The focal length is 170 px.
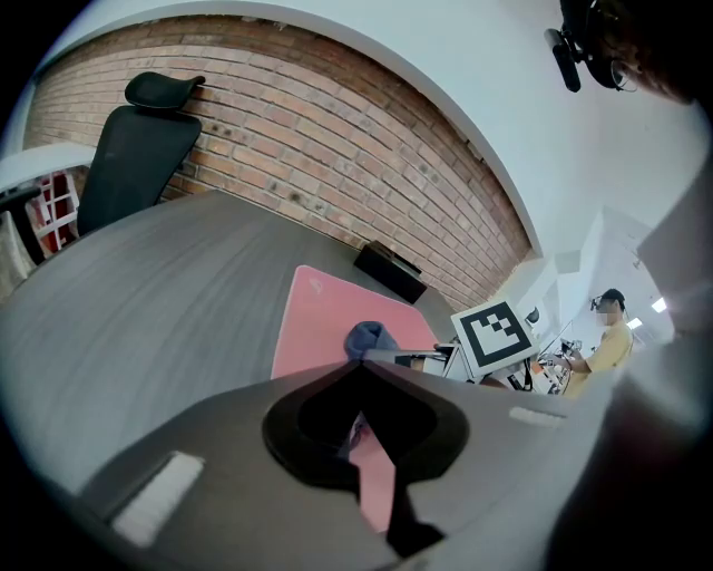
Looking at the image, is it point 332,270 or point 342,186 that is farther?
point 342,186

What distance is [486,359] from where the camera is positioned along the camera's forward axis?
11.2cm

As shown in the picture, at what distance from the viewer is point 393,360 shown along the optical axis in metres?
0.176

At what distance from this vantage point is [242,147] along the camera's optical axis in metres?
0.428

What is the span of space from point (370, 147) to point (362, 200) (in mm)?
201

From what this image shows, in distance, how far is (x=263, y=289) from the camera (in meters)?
0.261

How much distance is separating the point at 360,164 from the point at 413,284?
478 mm

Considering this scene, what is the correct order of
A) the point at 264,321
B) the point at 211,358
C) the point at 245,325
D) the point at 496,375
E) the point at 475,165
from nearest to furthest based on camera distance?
1. the point at 496,375
2. the point at 211,358
3. the point at 245,325
4. the point at 264,321
5. the point at 475,165

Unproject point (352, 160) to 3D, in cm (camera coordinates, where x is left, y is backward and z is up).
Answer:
(2.4, -53.7, 44.2)

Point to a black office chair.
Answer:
[129, 145]

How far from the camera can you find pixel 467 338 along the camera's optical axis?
0.432ft

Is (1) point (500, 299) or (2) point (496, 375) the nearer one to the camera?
(2) point (496, 375)

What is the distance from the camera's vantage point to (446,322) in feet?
1.976

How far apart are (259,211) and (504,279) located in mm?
1607

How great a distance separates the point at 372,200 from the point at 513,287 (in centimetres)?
125.9

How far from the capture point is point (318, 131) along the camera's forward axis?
0.460 metres

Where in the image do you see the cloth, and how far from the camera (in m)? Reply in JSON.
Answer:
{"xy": [365, 336], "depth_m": 0.235}

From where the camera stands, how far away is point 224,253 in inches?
10.55

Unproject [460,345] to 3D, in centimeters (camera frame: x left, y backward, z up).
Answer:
(-9.1, -13.2, -5.8)
